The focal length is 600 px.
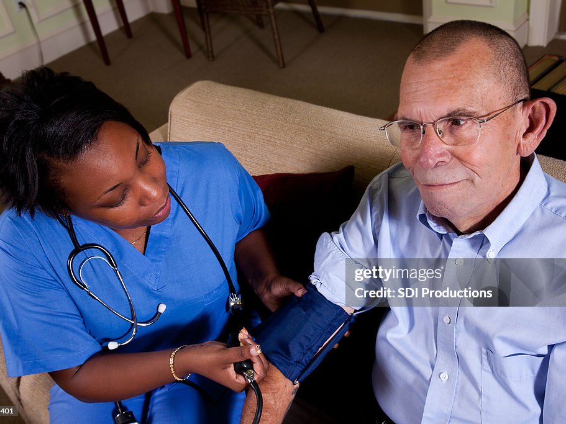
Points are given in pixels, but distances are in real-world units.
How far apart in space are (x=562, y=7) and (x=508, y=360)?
3089mm

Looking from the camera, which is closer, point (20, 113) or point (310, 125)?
point (20, 113)

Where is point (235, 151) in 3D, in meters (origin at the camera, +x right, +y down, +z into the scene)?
(-0.14, -0.17, 1.70)

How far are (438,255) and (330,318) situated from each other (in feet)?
0.82

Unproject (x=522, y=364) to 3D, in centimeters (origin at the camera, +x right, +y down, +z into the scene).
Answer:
(40, 25, 100)

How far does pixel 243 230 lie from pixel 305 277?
0.61ft

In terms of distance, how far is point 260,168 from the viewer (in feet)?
5.37

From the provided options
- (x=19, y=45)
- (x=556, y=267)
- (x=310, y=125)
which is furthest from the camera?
(x=19, y=45)

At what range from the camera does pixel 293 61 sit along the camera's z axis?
152 inches

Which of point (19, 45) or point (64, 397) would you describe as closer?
point (64, 397)

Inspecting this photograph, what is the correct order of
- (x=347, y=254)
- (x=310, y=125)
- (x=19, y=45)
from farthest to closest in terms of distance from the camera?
(x=19, y=45), (x=310, y=125), (x=347, y=254)

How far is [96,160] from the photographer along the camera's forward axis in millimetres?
1058

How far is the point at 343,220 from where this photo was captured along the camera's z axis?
1.35 m

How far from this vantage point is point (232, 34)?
14.5 ft

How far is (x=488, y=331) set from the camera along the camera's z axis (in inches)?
39.8

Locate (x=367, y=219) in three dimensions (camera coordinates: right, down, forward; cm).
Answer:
(17, 1, 118)

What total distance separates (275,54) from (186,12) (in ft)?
4.23

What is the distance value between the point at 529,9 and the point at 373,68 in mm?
922

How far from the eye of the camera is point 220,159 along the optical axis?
53.2 inches

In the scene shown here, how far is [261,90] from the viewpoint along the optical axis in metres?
3.57

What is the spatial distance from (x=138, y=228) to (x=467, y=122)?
71 cm

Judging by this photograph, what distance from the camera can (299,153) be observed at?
1.54m

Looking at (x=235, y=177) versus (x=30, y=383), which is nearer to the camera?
(x=235, y=177)
